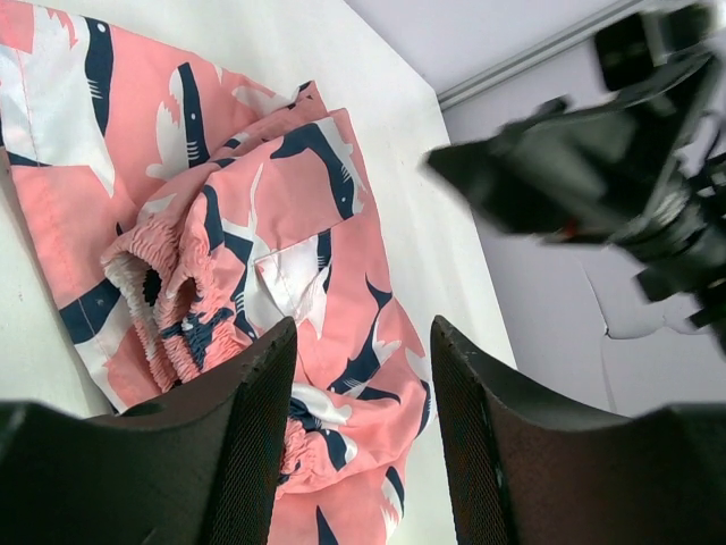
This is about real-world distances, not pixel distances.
direct distance the point at (499, 51)–the point at (370, 335) ... 694 mm
direct distance the point at (345, 388)–the point at (422, 508) ... 166 mm
direct distance the point at (700, 119)–the point at (252, 36) ... 326 mm
the point at (345, 388) distance from lens ... 304 mm
